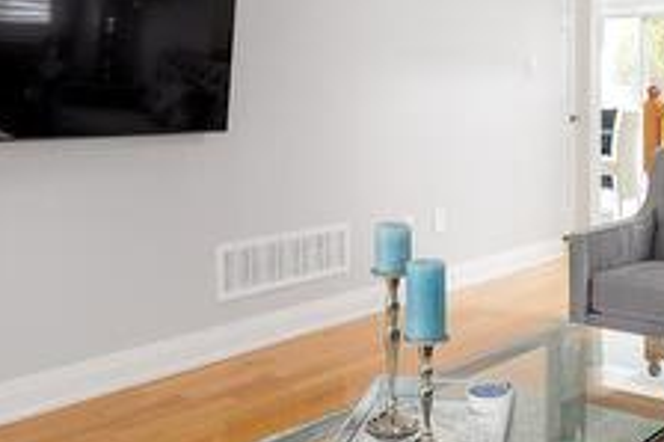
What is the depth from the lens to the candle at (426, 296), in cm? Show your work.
Opposite edges: (426, 257), (425, 344)
Real span parallel to the image plane ≈ 16.3 cm
Apparent span = √((426 - 425)² + (344 - 257)²) = 87 px
Focal length ≈ 880 px
Distance from the camera = focal length × real span / apparent span = 880 × 16.3 / 87 = 164.9 cm
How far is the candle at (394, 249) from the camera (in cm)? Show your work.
Opposite edges: (392, 220), (392, 278)
Real span parallel to the image plane ≈ 12.6 cm
Apparent span = 278 - 220 = 58 px
Distance from the camera = focal length × real span / apparent span = 880 × 12.6 / 58 = 191.2 cm
